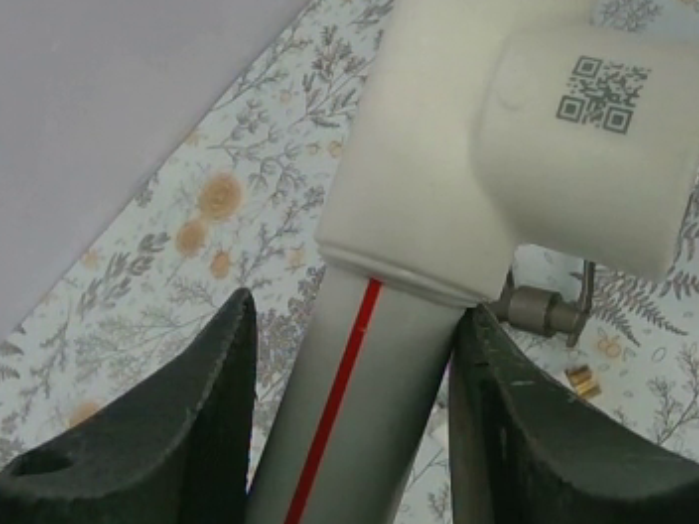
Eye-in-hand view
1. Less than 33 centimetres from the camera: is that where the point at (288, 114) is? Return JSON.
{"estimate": false}
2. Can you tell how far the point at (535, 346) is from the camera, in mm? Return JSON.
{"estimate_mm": 498}
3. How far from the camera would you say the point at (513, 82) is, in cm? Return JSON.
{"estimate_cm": 11.4}
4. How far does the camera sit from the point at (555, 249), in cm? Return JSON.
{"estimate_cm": 12.2}
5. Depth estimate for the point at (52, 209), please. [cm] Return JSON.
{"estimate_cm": 62.7}
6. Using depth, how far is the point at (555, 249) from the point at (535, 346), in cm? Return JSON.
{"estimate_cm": 39.0}
